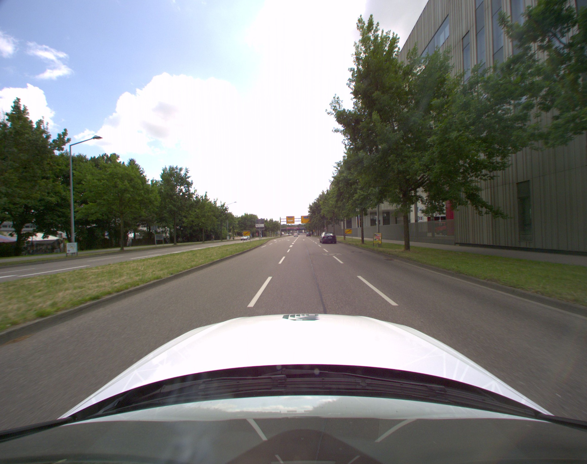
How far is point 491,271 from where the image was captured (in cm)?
676

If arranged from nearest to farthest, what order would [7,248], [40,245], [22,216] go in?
[22,216] < [7,248] < [40,245]

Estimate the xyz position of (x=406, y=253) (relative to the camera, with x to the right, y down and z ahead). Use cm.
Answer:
(591, 123, 1190)

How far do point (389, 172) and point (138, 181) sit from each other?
983 inches

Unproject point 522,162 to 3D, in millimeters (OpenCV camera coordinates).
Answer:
(13197, -3961, 12898)

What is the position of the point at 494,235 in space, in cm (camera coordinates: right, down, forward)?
(1345, 29, 1499)

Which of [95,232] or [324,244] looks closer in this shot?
[324,244]

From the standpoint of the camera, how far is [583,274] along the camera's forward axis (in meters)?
6.45

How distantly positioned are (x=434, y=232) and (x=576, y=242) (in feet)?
36.4

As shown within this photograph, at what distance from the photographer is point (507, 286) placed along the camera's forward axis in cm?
530

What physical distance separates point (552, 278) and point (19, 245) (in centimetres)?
4309

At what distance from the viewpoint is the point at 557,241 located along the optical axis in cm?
1134

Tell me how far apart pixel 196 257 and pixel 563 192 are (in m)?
18.6

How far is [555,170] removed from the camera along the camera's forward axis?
1134 cm

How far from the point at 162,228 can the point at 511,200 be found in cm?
5138

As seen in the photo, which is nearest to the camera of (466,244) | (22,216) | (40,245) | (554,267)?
(554,267)

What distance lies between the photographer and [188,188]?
3471 cm

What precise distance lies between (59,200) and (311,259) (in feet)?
97.6

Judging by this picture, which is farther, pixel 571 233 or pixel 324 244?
pixel 324 244

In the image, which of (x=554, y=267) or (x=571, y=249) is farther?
(x=571, y=249)

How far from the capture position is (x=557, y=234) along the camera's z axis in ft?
37.0

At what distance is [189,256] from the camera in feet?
40.1

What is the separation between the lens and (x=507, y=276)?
605 cm
